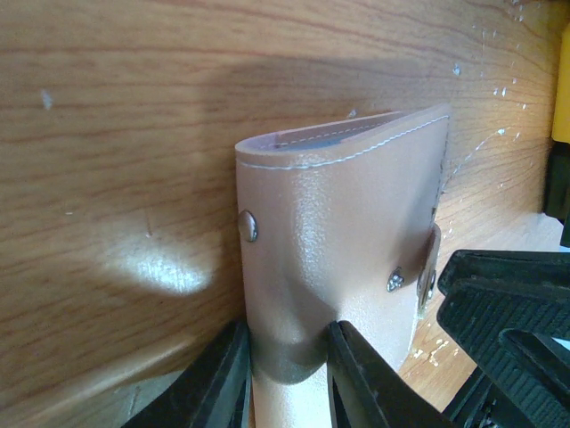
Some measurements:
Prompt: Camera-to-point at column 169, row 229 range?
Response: Around 72 mm.

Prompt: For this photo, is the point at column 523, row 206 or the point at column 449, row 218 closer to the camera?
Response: The point at column 449, row 218.

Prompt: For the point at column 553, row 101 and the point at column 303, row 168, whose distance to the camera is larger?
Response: The point at column 553, row 101.

